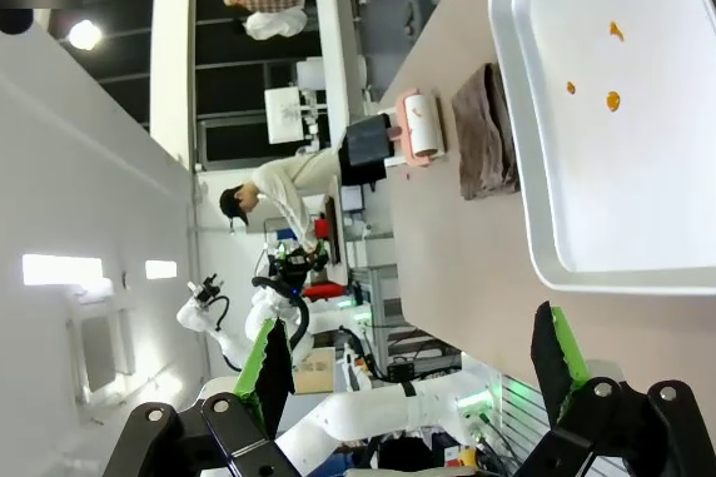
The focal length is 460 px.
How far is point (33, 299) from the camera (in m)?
2.208
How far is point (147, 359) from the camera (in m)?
3.682
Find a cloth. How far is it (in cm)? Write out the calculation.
Pixel: (490, 173)
Edge pixels: (475, 74), (491, 195)
Size in the image = √((491 − 475)² + (195 − 74)²) = 122 px
Real size ≈ 16.3 cm
Distance = focal length × real size ÷ size in the image = 460 × 16.3 ÷ 122 = 61.5 cm
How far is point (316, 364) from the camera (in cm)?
323.6
